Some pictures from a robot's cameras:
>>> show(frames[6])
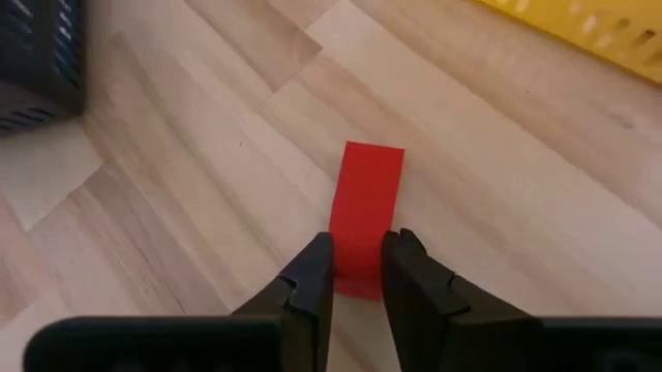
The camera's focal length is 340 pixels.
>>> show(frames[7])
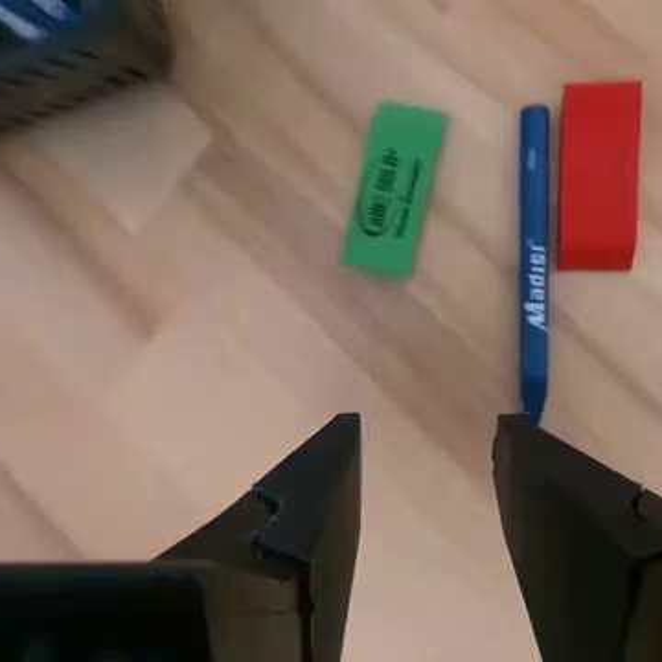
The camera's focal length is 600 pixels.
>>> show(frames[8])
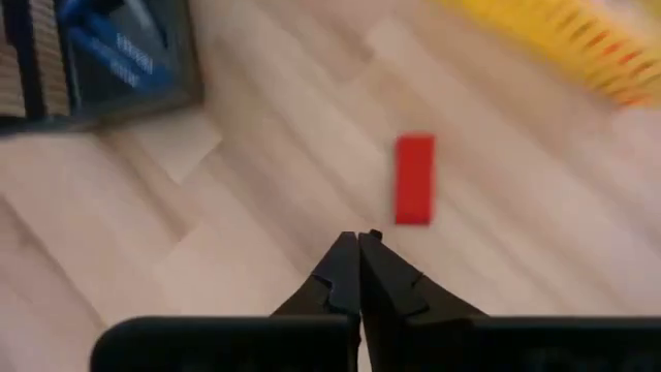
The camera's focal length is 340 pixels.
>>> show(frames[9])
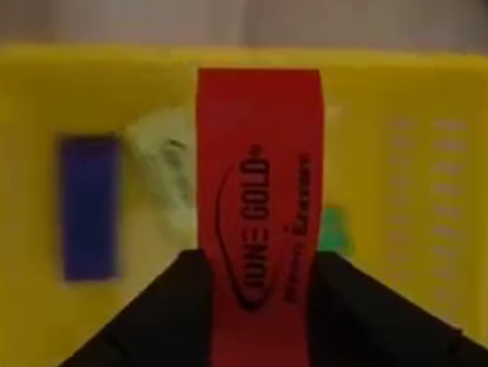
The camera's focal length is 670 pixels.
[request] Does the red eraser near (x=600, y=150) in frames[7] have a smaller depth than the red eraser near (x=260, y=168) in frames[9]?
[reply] no
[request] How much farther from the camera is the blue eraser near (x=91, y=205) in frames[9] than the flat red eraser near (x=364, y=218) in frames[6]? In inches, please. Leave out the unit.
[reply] 4.7
